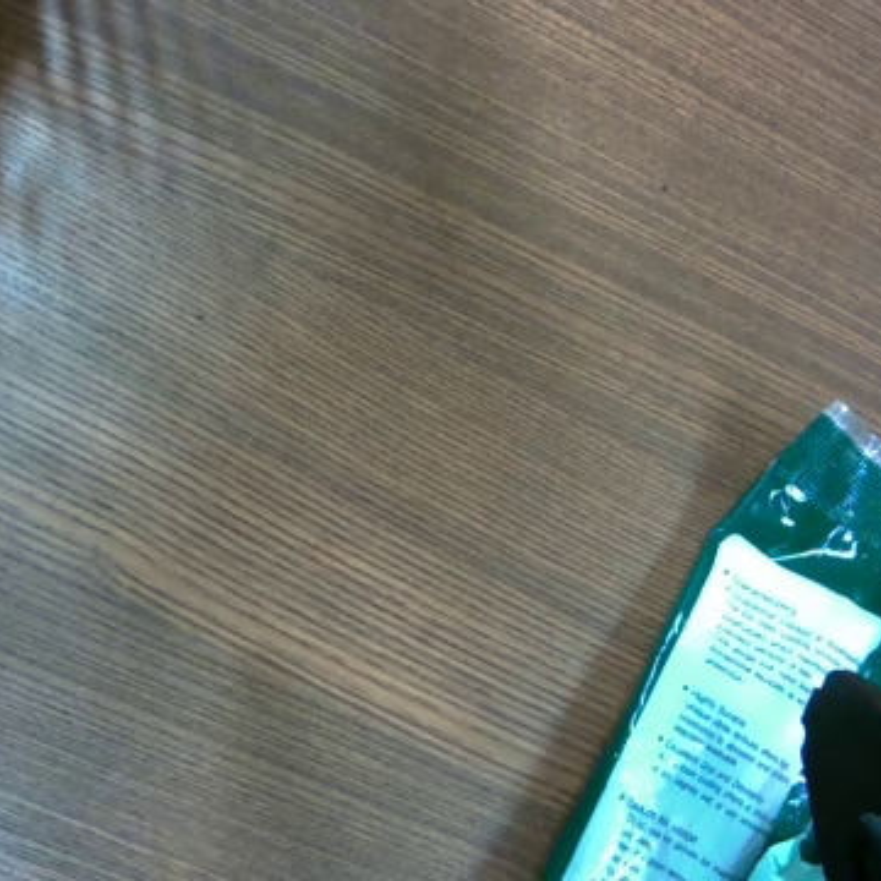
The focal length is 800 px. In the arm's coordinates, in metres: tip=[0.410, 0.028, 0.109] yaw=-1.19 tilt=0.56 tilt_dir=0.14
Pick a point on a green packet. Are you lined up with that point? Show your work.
Green packet: at (855, 576)
Where the gripper would land: (323, 605)
Offset right in the image: about 0.153 m
Offset up in the image: about 0.008 m
Image right, in the arm's axes = (cos(yaw), sin(yaw)) = (cos(-1.19), sin(-1.19)) = (0.372, -0.928)
Image up, in the arm's axes = (-sin(yaw), cos(yaw)) = (0.928, 0.372)
Move = offset right * image right + offset up * image up = 0.153 * (0.372, -0.928) + 0.008 * (0.928, 0.372) = (0.064, -0.139) m
Target = tip + move = (0.410, 0.028) + (0.064, -0.139) = (0.474, -0.111) m
Length of the move = sqrt(0.064^2 + (-0.139)^2) = 0.153 m
Lined up (within 0.02 m)? 0.153 >= 0.02, so no
